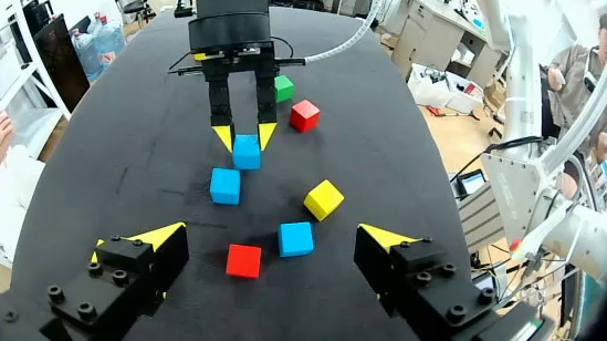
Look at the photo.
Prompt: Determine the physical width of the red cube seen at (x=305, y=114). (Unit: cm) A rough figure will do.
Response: 4 cm

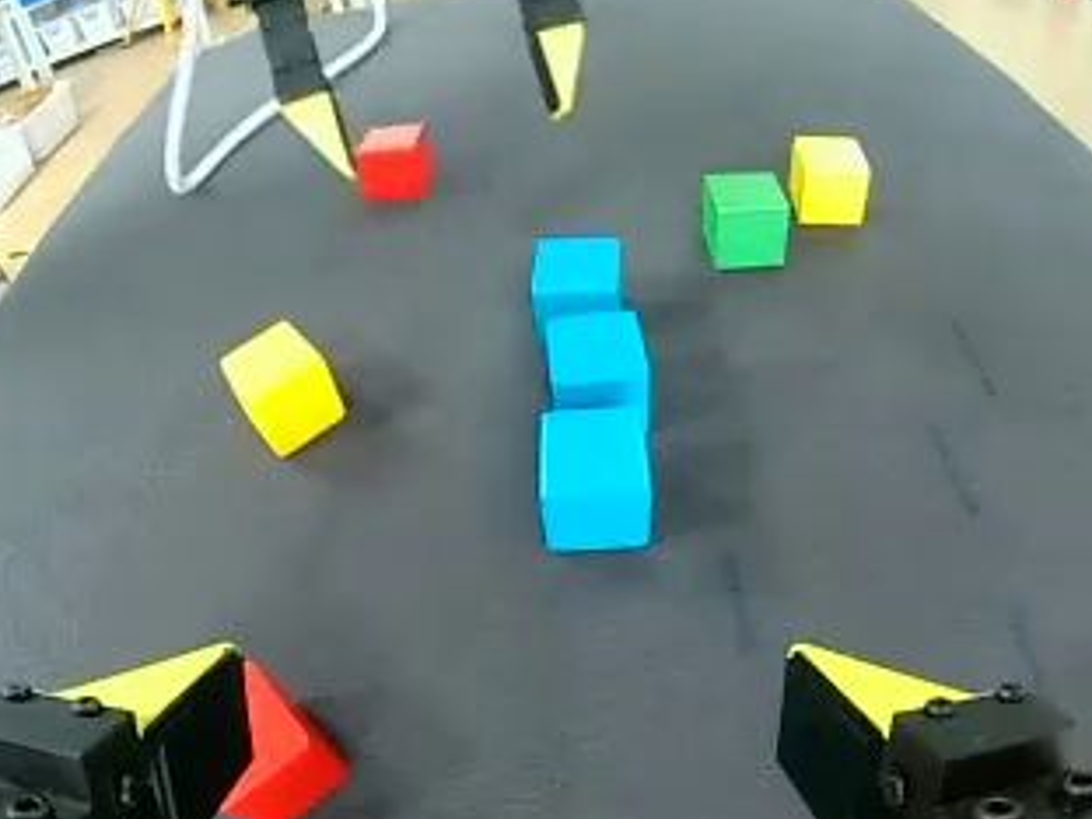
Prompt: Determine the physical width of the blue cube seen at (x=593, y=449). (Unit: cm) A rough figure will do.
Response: 3 cm

